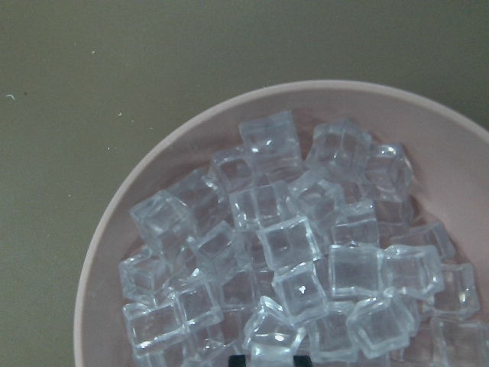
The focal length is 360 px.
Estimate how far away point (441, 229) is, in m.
0.184
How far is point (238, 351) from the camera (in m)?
0.177
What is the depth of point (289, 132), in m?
0.164
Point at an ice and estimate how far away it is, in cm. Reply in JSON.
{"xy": [289, 242], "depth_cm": 17.2}
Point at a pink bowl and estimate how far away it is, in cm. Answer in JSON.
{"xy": [447, 147], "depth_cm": 15.2}
